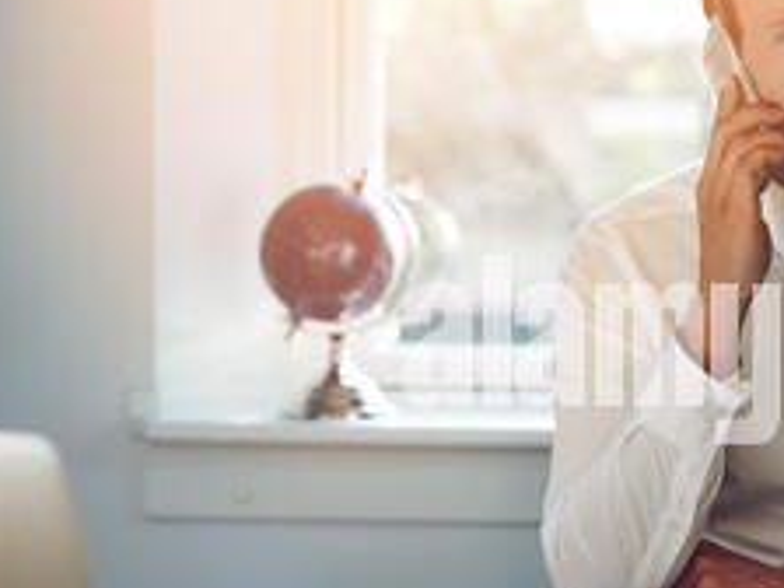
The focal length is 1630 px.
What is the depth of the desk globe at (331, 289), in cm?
254.5
